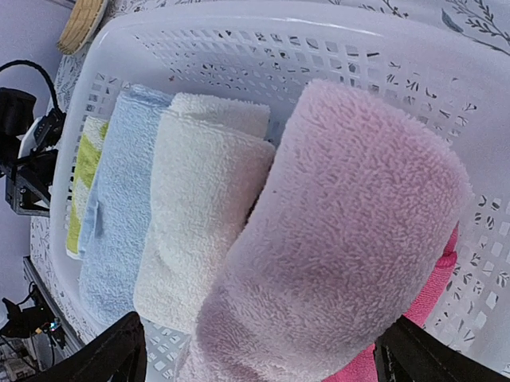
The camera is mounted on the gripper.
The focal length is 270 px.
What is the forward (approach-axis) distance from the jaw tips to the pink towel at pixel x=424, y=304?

18 millimetres in the pointing direction.

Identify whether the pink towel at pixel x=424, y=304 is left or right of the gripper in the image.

Right, that's it.

